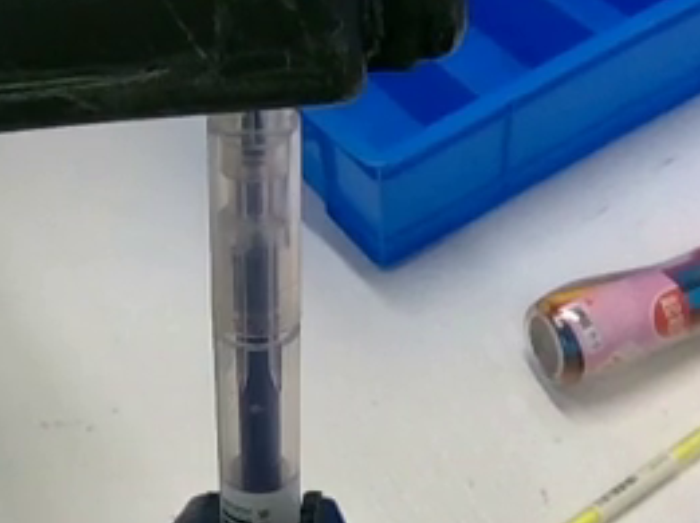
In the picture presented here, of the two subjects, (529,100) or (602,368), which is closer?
(602,368)

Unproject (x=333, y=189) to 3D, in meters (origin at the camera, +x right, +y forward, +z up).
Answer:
(-0.009, 0.573, 0.038)

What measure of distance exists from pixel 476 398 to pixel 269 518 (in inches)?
16.05

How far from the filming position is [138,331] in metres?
0.561

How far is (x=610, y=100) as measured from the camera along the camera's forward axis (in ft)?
1.960

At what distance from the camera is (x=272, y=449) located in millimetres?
118

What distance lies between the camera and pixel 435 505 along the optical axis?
48.3 cm

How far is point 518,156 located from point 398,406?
0.156m

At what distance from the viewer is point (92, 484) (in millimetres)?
501

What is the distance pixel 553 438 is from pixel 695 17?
248 millimetres

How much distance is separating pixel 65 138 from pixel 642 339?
1.227 feet

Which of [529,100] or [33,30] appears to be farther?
[529,100]

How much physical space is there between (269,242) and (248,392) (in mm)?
17

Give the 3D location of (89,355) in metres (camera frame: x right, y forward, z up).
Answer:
(-0.138, 0.552, -0.050)

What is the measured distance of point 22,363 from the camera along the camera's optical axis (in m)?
0.552

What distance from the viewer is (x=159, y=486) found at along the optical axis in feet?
1.632

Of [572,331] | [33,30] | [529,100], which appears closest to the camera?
[33,30]

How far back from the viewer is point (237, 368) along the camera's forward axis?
4.53 inches

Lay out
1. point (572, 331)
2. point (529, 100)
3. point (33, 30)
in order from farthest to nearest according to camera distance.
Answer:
1. point (529, 100)
2. point (572, 331)
3. point (33, 30)

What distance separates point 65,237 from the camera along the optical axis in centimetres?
60.9

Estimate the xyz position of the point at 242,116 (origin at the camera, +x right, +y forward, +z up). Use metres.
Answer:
(-0.011, 0.106, 0.014)
